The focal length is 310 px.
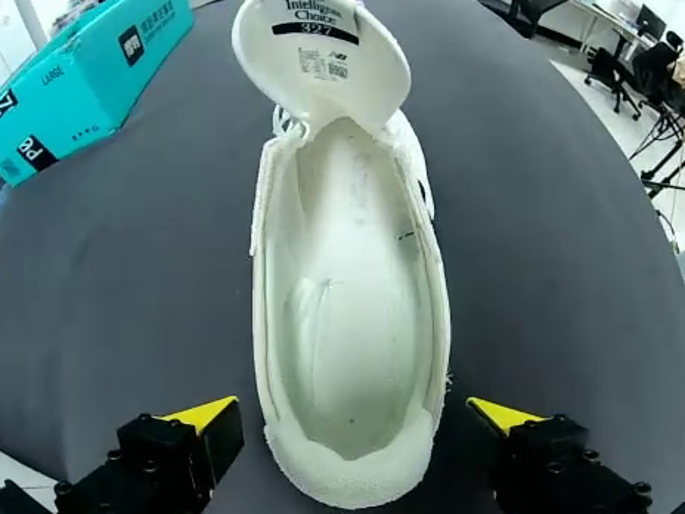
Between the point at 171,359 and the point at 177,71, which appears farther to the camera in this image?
the point at 177,71

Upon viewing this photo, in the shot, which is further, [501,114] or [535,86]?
[535,86]

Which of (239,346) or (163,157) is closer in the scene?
(239,346)

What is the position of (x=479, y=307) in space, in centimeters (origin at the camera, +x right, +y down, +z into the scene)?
(9.3, 3.4, 19.7)

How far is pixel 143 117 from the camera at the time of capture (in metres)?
0.311

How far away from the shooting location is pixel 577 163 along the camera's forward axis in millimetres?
266

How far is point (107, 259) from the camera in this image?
0.220m

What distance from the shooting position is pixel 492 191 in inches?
9.49

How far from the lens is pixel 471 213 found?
23.1cm

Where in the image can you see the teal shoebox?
(78, 71)

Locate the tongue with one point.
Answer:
(321, 48)

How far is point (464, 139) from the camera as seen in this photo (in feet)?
0.884

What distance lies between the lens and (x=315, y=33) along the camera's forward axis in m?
0.099

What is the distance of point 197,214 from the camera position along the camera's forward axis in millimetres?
235

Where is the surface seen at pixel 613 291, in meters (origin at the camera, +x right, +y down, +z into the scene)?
(0.241, 0.024, 0.199)

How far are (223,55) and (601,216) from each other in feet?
1.723

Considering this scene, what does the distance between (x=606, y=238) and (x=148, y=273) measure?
1.344ft

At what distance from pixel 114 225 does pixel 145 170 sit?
0.065 meters

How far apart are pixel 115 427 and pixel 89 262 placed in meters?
0.151
